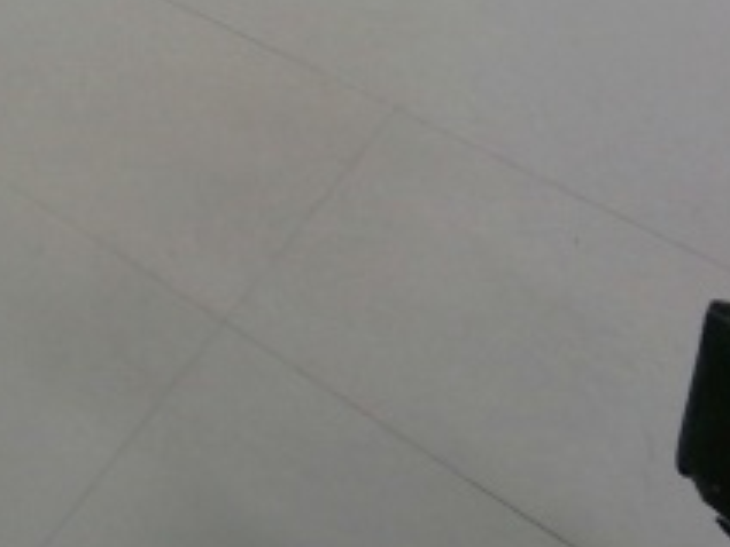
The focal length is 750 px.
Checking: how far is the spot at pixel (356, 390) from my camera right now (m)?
I'd say 0.197 m.
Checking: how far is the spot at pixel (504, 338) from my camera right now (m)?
Around 0.208 m.
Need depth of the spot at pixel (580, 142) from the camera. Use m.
Roughly 0.243 m from the viewpoint.
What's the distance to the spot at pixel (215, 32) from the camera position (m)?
About 0.257 m.
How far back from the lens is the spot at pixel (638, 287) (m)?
Roughly 0.219 m from the viewpoint.
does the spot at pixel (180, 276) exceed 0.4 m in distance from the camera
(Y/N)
N
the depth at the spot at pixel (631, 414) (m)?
About 0.200 m.
